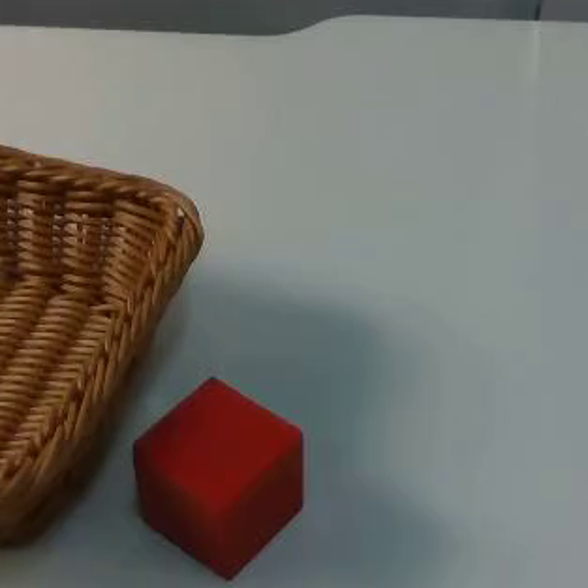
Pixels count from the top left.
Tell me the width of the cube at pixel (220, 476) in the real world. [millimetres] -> Around 69 millimetres across.
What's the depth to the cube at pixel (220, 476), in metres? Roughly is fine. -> Somewhere near 0.43 metres.
